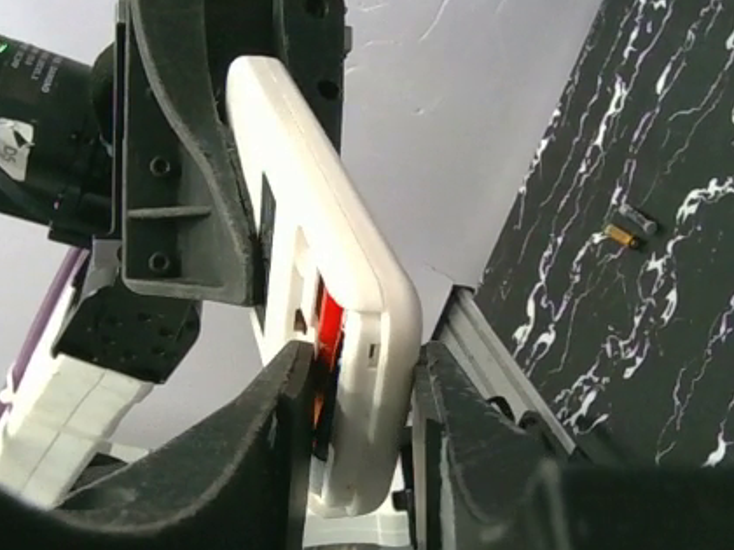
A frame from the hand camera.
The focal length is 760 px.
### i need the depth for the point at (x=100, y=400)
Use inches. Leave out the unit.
15.7

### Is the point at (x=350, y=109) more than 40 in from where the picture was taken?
no

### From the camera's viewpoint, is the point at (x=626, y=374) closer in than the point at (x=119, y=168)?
no

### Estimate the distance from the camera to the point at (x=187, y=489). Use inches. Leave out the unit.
3.0

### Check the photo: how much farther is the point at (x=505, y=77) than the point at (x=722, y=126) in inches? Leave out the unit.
8.8

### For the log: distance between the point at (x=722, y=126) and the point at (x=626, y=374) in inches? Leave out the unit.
7.6

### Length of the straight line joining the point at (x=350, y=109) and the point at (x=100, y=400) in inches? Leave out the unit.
16.8

